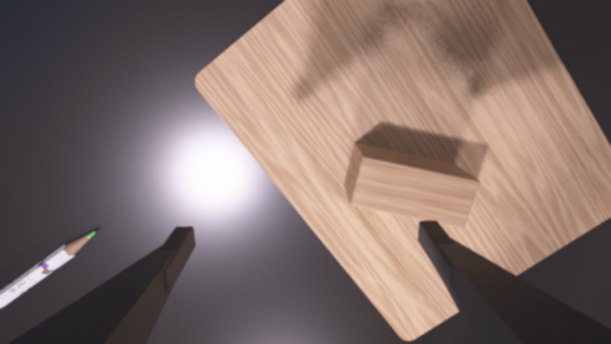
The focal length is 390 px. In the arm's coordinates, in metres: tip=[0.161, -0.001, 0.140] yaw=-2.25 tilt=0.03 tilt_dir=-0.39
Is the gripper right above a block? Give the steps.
Block: at (410, 185)
Spot straight below the gripper: (306, 159)
Offset right in the image ≈ 0.063 m
Offset up in the image ≈ -0.007 m
Image right, in the arm's axes = (cos(yaw), sin(yaw)) = (cos(-2.25), sin(-2.25)) = (-0.628, -0.778)
Image up, in the arm's axes = (-sin(yaw), cos(yaw)) = (0.778, -0.628)
Move = offset right × image right + offset up × image up = 0.063 × (-0.628, -0.778) + (-0.007) × (0.778, -0.628) = (-0.045, -0.045) m
Goal = tip + move = (0.161, -0.001) + (-0.045, -0.045) = (0.116, -0.046) m
Length of the move = √((-0.045)² + (-0.045)²) = 0.064 m
Lined up (within 0.02 m)? 0.064 ≥ 0.02, so no
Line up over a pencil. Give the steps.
Pencil: at (41, 269)
Spot straight below the gripper: (306, 159)
Offset right in the image ≈ -0.199 m
Offset up in the image ≈ -0.077 m
Image right, in the arm's axes = (cos(yaw), sin(yaw)) = (cos(-2.25), sin(-2.25)) = (-0.628, -0.778)
Image up, in the arm's axes = (-sin(yaw), cos(yaw)) = (0.778, -0.628)
Move = offset right × image right + offset up × image up = -0.199 × (-0.628, -0.778) + (-0.077) × (0.778, -0.628) = (0.065, 0.203) m
Goal = tip + move = (0.161, -0.001) + (0.065, 0.203) = (0.226, 0.202) m
Length of the move = √(0.065² + 0.203²) = 0.213 m
Lined up already (within 0.02 m)? 0.213 ≥ 0.02, so no
